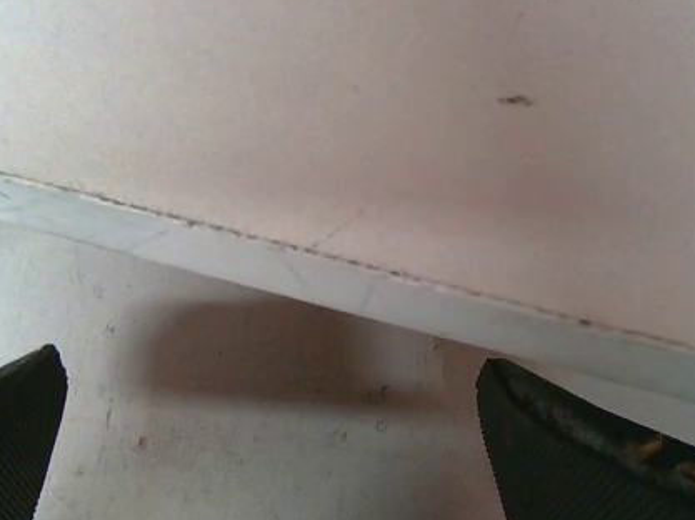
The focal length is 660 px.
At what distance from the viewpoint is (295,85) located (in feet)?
0.21

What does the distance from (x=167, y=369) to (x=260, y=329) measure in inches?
1.08

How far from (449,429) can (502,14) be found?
125 mm

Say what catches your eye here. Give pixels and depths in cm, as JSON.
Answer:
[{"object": "bookshelf", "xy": [330, 52], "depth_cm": 6.5}]

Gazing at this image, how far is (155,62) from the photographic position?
63 millimetres

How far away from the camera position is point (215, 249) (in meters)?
0.06

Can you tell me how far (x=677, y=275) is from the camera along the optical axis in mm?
58

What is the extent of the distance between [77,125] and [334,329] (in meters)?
0.13

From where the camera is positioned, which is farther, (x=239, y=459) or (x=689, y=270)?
(x=239, y=459)

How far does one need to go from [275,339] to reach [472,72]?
4.88 inches

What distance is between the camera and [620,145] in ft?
0.21

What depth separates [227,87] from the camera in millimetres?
62

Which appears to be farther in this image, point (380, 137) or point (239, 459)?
point (239, 459)

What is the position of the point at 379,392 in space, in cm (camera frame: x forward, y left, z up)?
(17.5, -0.8, -3.5)

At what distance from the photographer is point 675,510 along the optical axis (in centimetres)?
8.0

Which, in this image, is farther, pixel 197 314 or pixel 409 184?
pixel 197 314

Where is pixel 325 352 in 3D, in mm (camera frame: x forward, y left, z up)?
(178, 6, -25)

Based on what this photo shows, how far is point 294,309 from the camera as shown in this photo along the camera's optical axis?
183 mm
